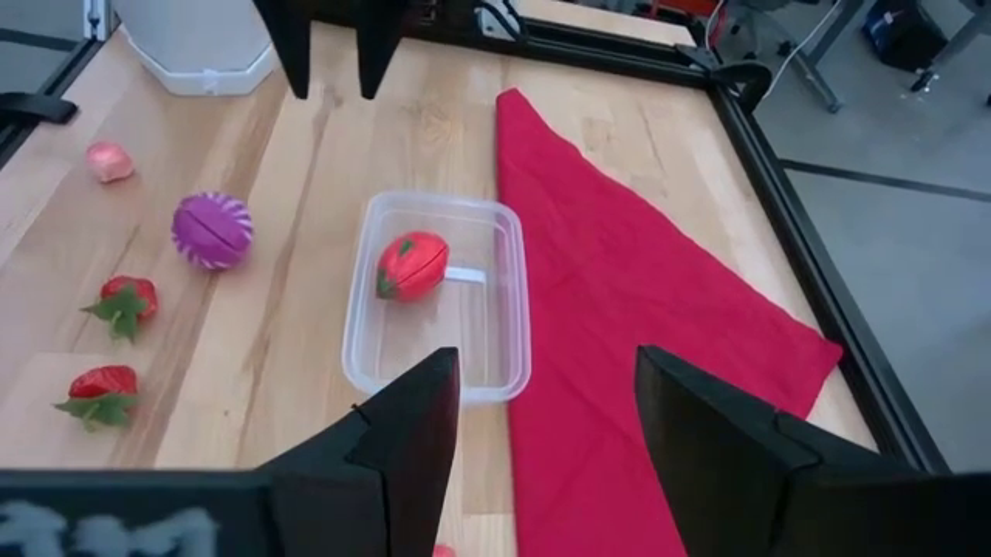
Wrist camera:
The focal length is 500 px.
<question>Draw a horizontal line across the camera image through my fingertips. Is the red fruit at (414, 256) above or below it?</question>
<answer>Above</answer>
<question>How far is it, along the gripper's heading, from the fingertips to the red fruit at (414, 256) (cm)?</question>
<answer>~25.6 cm</answer>
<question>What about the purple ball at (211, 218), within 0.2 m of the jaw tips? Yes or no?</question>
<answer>No</answer>
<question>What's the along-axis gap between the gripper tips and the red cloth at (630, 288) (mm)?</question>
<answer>~328 mm</answer>
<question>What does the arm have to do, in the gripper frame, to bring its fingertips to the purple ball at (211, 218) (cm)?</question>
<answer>21.8 cm to the left / 2.7 cm down / 25.5 cm forward</answer>
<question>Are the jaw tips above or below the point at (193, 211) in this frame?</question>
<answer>Below</answer>
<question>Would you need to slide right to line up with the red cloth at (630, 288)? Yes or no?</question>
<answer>Yes</answer>
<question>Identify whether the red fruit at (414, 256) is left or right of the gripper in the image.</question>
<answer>Left</answer>
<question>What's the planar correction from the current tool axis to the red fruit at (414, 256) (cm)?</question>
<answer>7.2 cm to the left / 5.6 cm down</answer>
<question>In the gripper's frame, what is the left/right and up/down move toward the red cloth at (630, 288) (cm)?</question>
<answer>11.0 cm to the right / 10.9 cm down</answer>
